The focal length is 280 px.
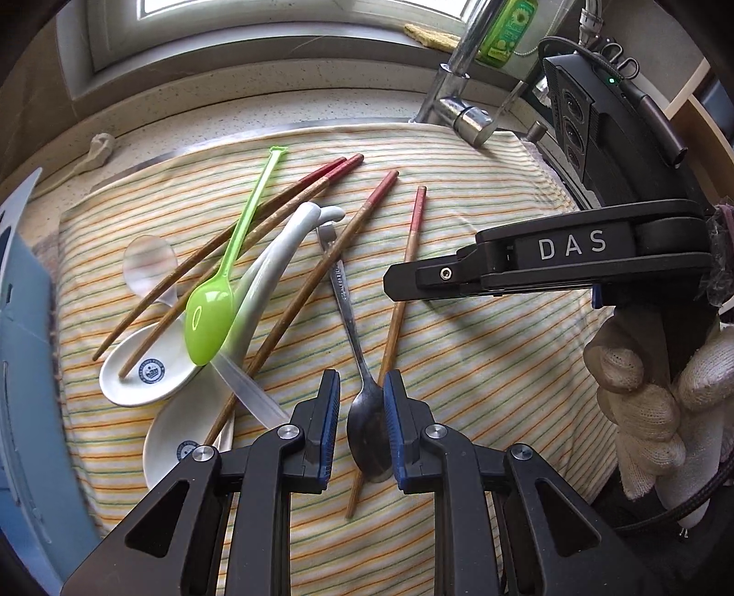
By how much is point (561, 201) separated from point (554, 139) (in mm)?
273

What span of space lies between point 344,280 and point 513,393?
0.414ft

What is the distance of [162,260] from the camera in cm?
13.7

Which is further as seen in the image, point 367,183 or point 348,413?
point 367,183

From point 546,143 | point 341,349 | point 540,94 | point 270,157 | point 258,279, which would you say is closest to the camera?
point 258,279

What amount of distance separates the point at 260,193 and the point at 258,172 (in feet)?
0.113

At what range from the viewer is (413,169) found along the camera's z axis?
0.209 metres

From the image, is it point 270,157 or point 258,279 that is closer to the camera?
point 258,279

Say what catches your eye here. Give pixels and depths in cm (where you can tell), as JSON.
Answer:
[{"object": "red-topped wooden chopstick", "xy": [397, 324], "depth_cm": 15.2}, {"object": "metal spoon", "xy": [367, 431], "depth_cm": 12.6}, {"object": "green bottle", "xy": [507, 30]}, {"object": "clear spoon", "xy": [149, 266]}, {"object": "striped cloth", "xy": [482, 366], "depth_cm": 15.7}, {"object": "green plastic spoon", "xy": [215, 302], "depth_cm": 10.9}]

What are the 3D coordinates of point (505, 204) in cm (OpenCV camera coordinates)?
(13.2, -9.3, 22.4)

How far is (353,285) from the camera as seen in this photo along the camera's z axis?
16.0 cm

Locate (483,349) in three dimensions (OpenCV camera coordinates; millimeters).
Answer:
(75, 28, 162)

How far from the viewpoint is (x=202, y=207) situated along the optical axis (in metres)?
0.156

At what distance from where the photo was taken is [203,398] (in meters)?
0.112

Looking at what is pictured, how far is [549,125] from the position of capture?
1.256 feet

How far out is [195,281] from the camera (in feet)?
0.456

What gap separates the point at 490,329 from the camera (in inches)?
6.61

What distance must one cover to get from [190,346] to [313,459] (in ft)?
0.233
